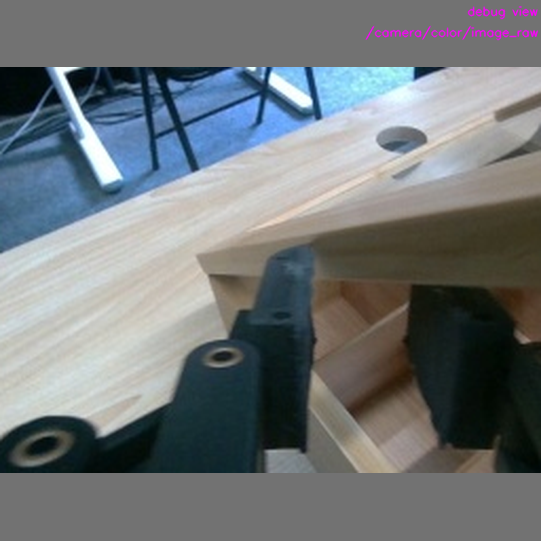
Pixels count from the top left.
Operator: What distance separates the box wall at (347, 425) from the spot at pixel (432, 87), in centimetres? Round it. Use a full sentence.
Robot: The distance from the box wall at (347, 425) to the spot at pixel (432, 87) is 46 centimeters.
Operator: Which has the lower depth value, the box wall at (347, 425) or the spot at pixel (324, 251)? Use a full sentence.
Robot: When the box wall at (347, 425) and the spot at pixel (324, 251) are compared by distance to the camera, the closer is the spot at pixel (324, 251).
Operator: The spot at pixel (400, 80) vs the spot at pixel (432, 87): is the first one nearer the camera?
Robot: Nope
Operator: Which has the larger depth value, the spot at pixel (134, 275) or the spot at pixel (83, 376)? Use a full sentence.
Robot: In this photo, of the spot at pixel (134, 275) and the spot at pixel (83, 376), the more distant one is the spot at pixel (134, 275).
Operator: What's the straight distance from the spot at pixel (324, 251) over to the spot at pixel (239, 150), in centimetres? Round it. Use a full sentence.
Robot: The direct distance between the spot at pixel (324, 251) and the spot at pixel (239, 150) works out to 153 centimeters.
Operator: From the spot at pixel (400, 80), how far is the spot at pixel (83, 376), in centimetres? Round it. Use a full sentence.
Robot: The vector from the spot at pixel (400, 80) to the spot at pixel (83, 376) has a length of 185 centimeters.
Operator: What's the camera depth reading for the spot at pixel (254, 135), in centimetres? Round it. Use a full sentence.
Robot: From the viewpoint of this photo, the spot at pixel (254, 135) is 163 centimeters away.
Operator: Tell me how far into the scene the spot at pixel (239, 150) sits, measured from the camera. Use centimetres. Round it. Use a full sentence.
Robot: The depth of the spot at pixel (239, 150) is 158 centimeters.
